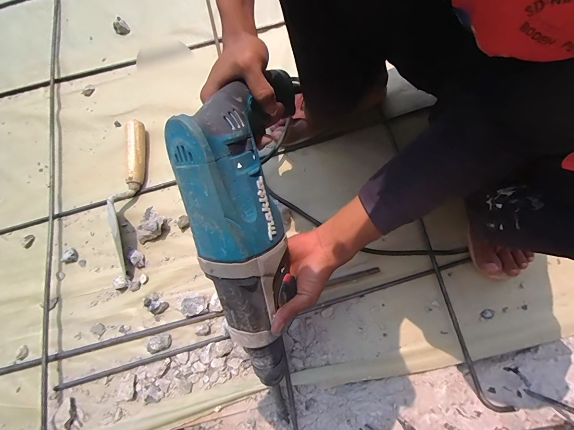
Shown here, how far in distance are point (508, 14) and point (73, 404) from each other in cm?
63.1

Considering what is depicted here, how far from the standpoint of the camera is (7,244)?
1.542 feet

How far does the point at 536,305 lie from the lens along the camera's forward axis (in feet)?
1.410

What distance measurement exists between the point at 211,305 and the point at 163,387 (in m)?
0.130

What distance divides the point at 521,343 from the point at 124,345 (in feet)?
1.917

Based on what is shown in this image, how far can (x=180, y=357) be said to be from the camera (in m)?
0.424

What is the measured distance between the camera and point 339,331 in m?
0.437

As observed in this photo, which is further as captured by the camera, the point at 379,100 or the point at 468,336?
the point at 379,100

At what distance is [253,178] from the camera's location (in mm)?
272

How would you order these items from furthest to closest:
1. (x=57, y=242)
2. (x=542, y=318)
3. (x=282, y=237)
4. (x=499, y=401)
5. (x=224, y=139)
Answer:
(x=57, y=242)
(x=542, y=318)
(x=499, y=401)
(x=282, y=237)
(x=224, y=139)

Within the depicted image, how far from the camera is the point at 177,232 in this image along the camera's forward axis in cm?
48.1

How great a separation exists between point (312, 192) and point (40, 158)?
489mm

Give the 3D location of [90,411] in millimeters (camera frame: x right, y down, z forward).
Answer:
(-281, 280, 407)

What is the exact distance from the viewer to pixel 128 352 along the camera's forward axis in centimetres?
42.8

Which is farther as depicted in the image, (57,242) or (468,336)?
(57,242)

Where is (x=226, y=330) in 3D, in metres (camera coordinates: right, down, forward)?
(-0.090, 0.171, 0.423)

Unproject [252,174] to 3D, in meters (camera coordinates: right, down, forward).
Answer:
(-0.032, -0.038, 0.270)

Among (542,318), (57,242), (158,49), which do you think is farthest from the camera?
(158,49)

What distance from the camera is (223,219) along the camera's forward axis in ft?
0.830

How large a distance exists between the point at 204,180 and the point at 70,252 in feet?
1.193

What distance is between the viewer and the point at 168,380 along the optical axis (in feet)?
1.379

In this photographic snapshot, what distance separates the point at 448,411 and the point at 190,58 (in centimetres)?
72.9

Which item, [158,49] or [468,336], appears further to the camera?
[158,49]
